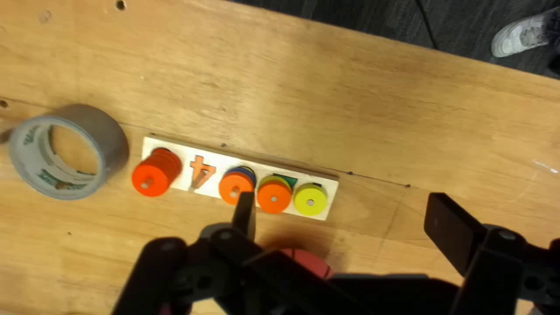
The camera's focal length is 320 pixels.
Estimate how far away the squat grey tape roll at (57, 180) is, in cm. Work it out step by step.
Actual size ≈ 8.9 cm
Edge pixels: (54, 110), (85, 196)
Size in pixels = √((85 − 54)² + (196 − 110)²) = 91 px
Depth = focal length × actual size ÷ size in pixels = 320 × 8.9 ÷ 91 = 31.3 cm
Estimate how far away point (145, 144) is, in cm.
34.6
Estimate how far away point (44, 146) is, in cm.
34.3
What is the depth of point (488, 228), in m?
0.127
